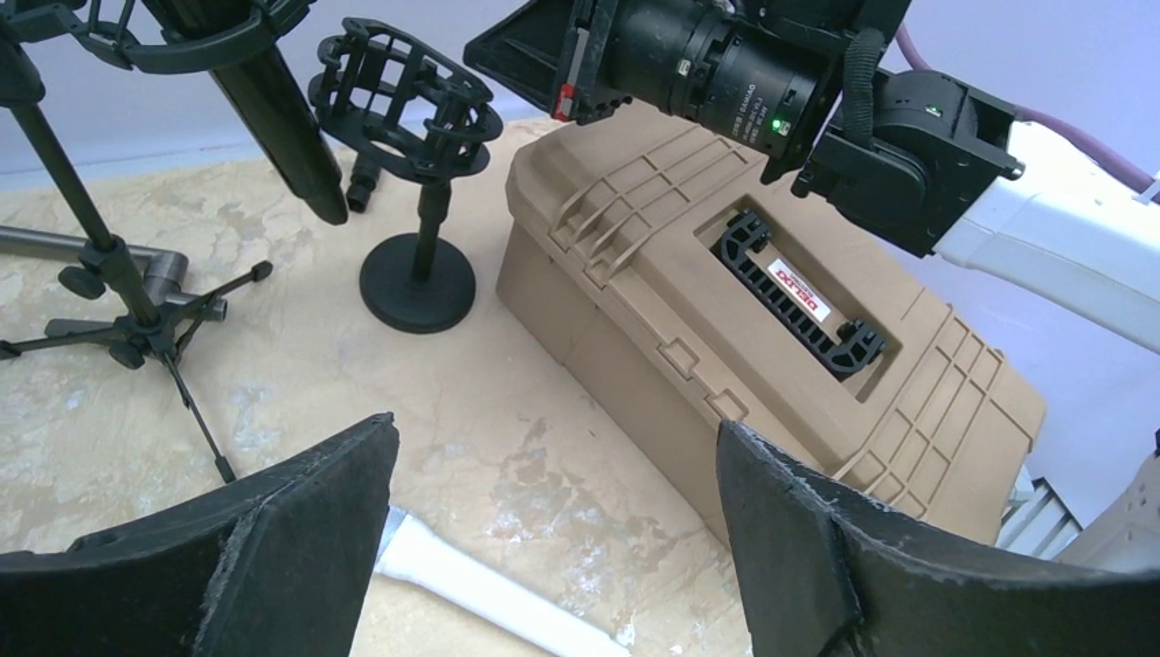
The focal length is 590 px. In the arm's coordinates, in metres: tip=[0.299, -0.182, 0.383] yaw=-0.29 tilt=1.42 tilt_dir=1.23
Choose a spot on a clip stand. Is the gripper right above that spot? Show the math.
Clip stand: pixel (416, 279)
Going straight down, the gripper lands at: (425, 617)
Offset right in the picture ≈ -0.051 m
Offset up in the picture ≈ 0.287 m
Picture right, in the arm's axes = (cos(yaw), sin(yaw)) = (cos(-0.29), sin(-0.29)) = (0.958, -0.286)
Picture up, in the arm's axes = (-sin(yaw), cos(yaw)) = (0.286, 0.958)
Move = offset right × picture right + offset up × picture up = -0.051 × (0.958, -0.286) + 0.287 × (0.286, 0.958) = (0.033, 0.290) m
Target = tip + move = (0.299, -0.182) + (0.033, 0.290) = (0.332, 0.108) m
Length of the move = √(0.033² + 0.290²) = 0.292 m
Lined up (within 0.02 m)? 0.292 ≥ 0.02, so no
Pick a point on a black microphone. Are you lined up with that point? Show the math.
Black microphone: pixel (255, 82)
Going straight down, the gripper lands at: (425, 617)
Offset right in the picture ≈ -0.130 m
Offset up in the picture ≈ 0.184 m
Picture right, in the arm's axes = (cos(yaw), sin(yaw)) = (cos(-0.29), sin(-0.29)) = (0.958, -0.286)
Picture up, in the arm's axes = (-sin(yaw), cos(yaw)) = (0.286, 0.958)
Move = offset right × picture right + offset up × picture up = -0.130 × (0.958, -0.286) + 0.184 × (0.286, 0.958) = (-0.072, 0.213) m
Target = tip + move = (0.299, -0.182) + (-0.072, 0.213) = (0.227, 0.031) m
Length of the move = √((-0.072)² + 0.213²) = 0.225 m
Lined up (within 0.02 m)? 0.225 ≥ 0.02, so no
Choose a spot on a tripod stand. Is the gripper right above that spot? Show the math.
Tripod stand: pixel (138, 338)
Going straight down, the gripper lands at: (425, 617)
Offset right in the picture ≈ -0.227 m
Offset up in the picture ≈ 0.161 m
Picture right, in the arm's axes = (cos(yaw), sin(yaw)) = (cos(-0.29), sin(-0.29)) = (0.958, -0.286)
Picture up, in the arm's axes = (-sin(yaw), cos(yaw)) = (0.286, 0.958)
Move = offset right × picture right + offset up × picture up = -0.227 × (0.958, -0.286) + 0.161 × (0.286, 0.958) = (-0.171, 0.219) m
Target = tip + move = (0.299, -0.182) + (-0.171, 0.219) = (0.128, 0.037) m
Length of the move = √((-0.171)² + 0.219²) = 0.278 m
Lined up (within 0.02 m)? 0.278 ≥ 0.02, so no
